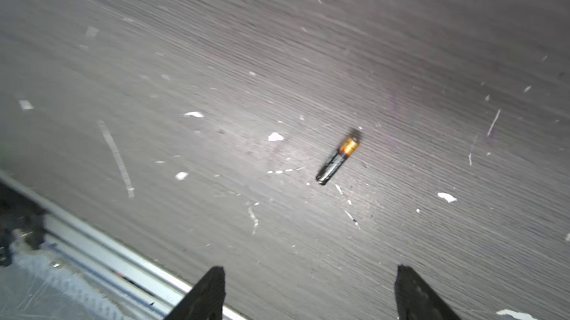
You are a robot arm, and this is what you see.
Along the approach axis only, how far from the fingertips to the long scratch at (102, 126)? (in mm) around 157 mm
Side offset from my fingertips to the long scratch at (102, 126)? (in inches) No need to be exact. 8 in to the left
